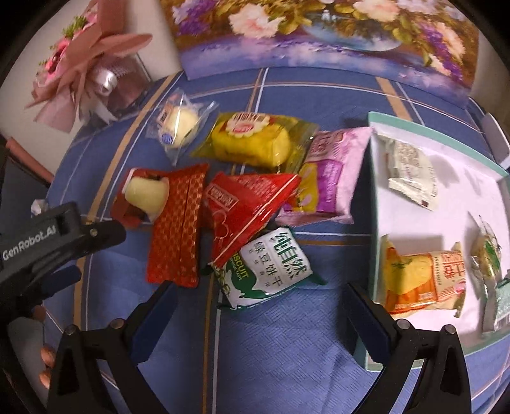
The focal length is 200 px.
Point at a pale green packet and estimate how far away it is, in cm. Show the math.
Position in the image: (268, 266)
Edges: (222, 291), (304, 255)
Size in the image = sqrt((304 - 222)**2 + (291 - 255)**2) = 90 px
Real size ~ 6.2 cm
Distance from the camera = focal length * real size / size in the image = 200 * 6.2 / 90 = 13.8 cm
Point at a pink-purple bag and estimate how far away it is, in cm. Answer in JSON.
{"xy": [330, 170], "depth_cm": 12.4}
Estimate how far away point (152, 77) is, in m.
0.336
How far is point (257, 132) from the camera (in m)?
0.146
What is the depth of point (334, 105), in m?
0.204
